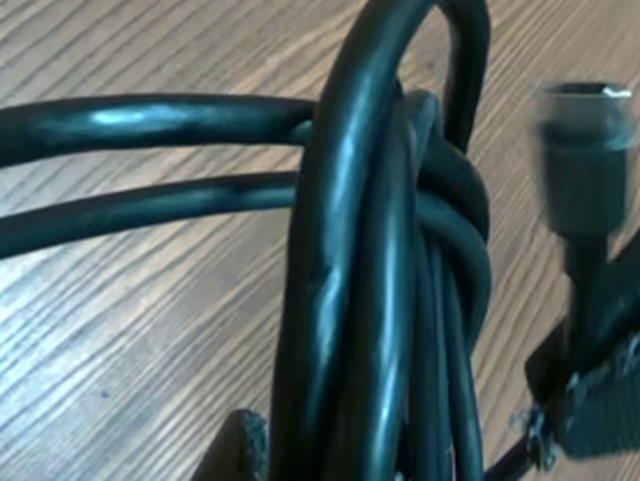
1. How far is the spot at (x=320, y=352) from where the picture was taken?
2.9 inches
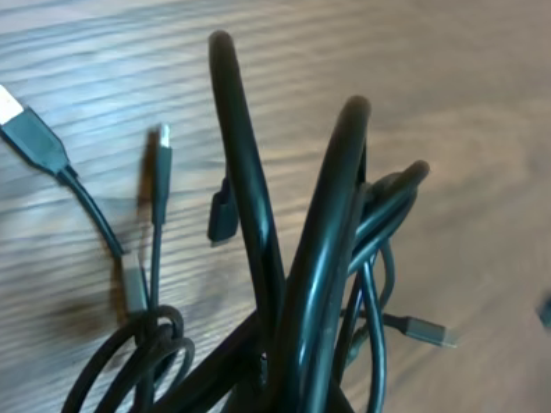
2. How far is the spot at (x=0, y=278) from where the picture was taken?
7.9 inches
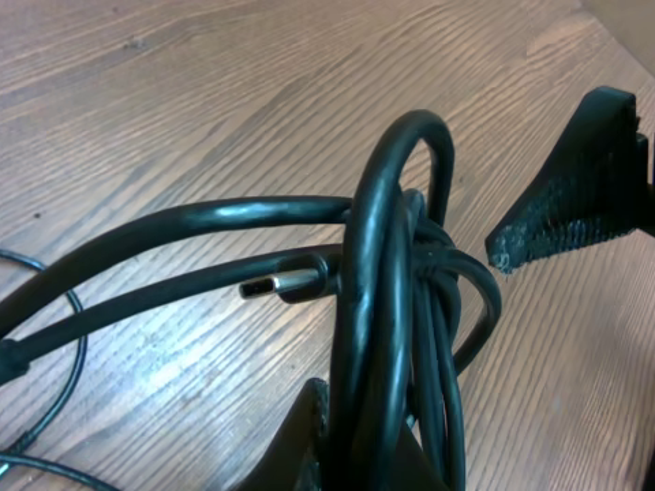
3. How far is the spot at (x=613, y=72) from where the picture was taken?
26.3 inches
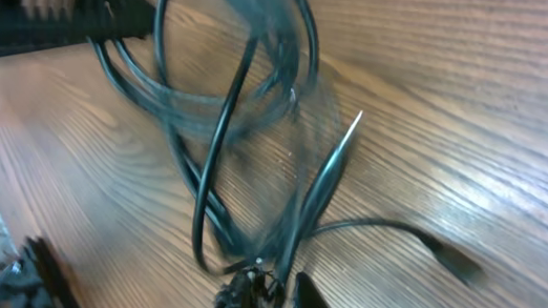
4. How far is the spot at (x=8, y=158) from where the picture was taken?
23.6 inches
